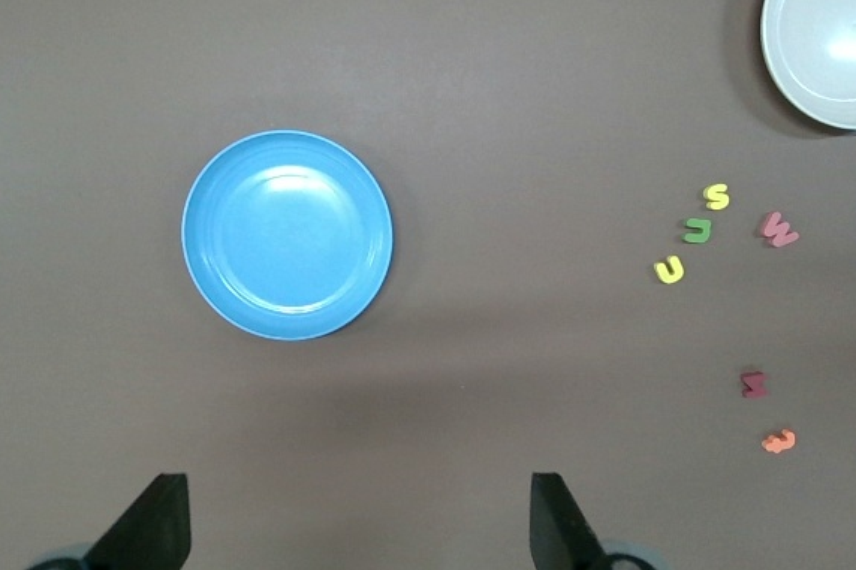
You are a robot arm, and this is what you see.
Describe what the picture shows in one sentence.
Seen from above, a blue plate sits on a grey-brown surface with small colourful letter shapes to its right, part of a pale plate in the top right corner, and two dark gripper fingers at the bottom edge.

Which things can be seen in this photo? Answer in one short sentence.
Two plates, several colourful letter-shaped pieces and a pair of dark gripper fingers are in view.

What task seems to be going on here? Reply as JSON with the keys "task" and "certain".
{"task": "possibly picking up the small letter shapes and placing them on a plate", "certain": false}

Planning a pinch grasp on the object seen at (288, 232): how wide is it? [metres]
Just about 0.199 meters.

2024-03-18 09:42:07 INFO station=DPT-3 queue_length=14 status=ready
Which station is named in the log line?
DPT-3

